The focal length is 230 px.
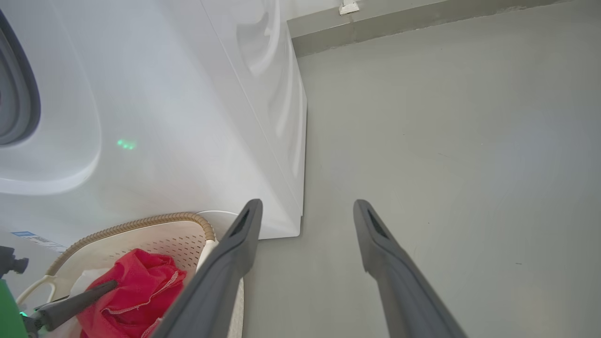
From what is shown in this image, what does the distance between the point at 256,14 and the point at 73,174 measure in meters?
0.326

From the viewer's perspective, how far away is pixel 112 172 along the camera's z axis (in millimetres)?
272

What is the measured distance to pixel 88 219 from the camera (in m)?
0.374

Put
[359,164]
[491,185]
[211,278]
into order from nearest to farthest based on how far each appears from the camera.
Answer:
[211,278]
[491,185]
[359,164]

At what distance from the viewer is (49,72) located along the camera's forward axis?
0.193m

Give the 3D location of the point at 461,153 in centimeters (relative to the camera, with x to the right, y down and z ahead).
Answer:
(32.1, -6.8, 45.1)

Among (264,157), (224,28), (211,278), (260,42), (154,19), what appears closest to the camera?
(211,278)

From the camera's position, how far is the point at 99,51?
162 mm

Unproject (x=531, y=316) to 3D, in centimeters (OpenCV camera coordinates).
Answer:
(29.9, 16.4, 27.9)

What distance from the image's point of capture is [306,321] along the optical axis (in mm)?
344

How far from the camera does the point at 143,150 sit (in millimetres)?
242

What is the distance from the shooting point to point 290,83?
1.558 ft

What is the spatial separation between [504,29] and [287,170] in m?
0.866

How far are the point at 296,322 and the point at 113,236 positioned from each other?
0.318 metres

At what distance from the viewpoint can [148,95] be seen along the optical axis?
19.0 cm

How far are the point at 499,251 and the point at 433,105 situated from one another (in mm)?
368

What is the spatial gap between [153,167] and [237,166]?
0.099m

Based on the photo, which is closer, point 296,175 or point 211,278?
point 211,278

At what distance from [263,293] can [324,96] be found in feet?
1.846

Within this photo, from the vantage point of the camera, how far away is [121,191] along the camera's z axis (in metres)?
0.304

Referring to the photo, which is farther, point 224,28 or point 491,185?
point 491,185

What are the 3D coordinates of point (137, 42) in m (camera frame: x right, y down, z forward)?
(-0.113, -0.103, 0.158)

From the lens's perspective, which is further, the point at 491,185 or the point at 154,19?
the point at 491,185
